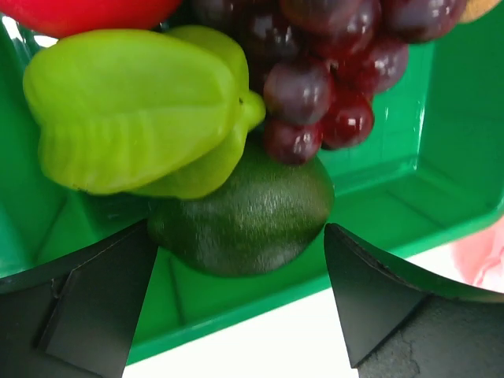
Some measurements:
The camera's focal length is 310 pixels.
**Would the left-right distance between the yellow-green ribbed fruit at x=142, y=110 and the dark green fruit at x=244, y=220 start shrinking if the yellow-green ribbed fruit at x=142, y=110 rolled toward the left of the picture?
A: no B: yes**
A

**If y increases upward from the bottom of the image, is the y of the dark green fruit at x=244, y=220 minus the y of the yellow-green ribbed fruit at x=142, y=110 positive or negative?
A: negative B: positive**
A

